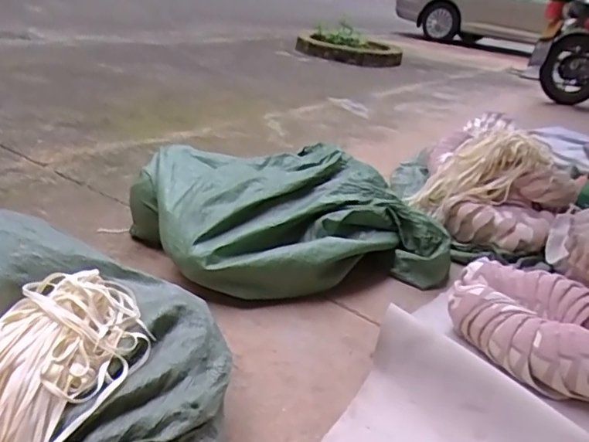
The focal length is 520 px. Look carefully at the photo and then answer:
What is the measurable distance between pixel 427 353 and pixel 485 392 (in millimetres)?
125

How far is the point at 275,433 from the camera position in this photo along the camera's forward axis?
91.9cm

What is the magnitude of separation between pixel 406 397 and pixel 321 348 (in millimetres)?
220

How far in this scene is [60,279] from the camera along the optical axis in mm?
765

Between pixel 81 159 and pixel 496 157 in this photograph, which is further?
pixel 81 159

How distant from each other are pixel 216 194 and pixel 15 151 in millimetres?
1251

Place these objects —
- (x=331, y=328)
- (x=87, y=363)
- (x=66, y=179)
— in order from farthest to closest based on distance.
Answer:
(x=66, y=179), (x=331, y=328), (x=87, y=363)

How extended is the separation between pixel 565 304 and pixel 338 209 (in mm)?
608

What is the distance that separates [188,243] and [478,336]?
27.57 inches

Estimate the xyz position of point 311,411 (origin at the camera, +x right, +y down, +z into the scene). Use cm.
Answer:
(3.1, 35.9, 98.3)

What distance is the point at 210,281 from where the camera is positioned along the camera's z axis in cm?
121.7

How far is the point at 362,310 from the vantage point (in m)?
1.305

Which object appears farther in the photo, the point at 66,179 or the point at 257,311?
the point at 66,179

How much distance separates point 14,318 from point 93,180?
124.4 cm

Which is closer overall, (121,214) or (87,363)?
(87,363)

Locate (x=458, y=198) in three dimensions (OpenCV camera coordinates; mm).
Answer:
(536, -74, 1702)

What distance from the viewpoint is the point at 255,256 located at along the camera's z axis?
1233 mm

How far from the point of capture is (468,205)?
66.59 inches

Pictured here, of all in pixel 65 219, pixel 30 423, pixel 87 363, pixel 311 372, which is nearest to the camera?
pixel 30 423

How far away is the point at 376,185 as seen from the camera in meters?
1.672

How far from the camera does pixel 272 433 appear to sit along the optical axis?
91.7cm

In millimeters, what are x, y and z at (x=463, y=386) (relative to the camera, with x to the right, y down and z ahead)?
(323, 317, 996)

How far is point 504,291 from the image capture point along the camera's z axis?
1.280 meters
